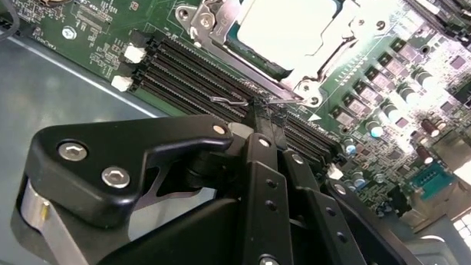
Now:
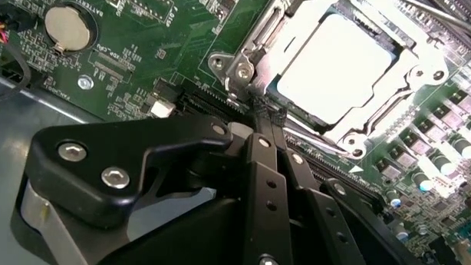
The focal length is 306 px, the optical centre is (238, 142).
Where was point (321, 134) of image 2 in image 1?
[278, 81]
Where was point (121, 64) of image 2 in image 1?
[100, 16]
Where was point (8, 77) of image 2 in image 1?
[0, 26]
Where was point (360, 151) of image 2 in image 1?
[316, 100]
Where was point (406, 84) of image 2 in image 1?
[352, 34]
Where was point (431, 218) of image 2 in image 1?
[387, 167]
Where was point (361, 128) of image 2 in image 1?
[315, 77]
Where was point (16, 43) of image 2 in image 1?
out of view
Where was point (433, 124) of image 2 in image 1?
[378, 72]
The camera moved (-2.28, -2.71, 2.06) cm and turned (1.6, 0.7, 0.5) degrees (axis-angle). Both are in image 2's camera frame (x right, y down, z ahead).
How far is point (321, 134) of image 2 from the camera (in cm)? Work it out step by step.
In image 1: (278, 81)
Lens distortion: small
With the camera's turn undone = (278, 81) rotated by (-1.6, -0.7, -0.5) degrees = (274, 90)
Disparity in x = 274 − 321 = -47 px
Pixels from centre = 274 − 238 = 36 px
Depth = (focal length × move right − pixels from centre × move ahead) / disparity = (306 × (-2.28) − 36 × 2.06) / (-47) = (-697.68 − 74.16) / (-47) = -771.84 / (-47) = 16.4 cm
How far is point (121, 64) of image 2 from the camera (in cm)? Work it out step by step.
In image 1: (100, 16)
Lens distortion: small
With the camera's turn undone = (100, 16) rotated by (-1.6, -0.7, -0.5) degrees = (96, 26)
Disparity in y = 26 − 64 = -38 px
Pixels from centre = 26 − 142 = -116 px
Depth = (focal length × move down − pixels from centre × move ahead) / disparity = (306 × (-2.71) − (-116) × 2.06) / (-38) = (-829.26 − (-238.96)) / (-38) = -590.3 / (-38) = 15.5 cm
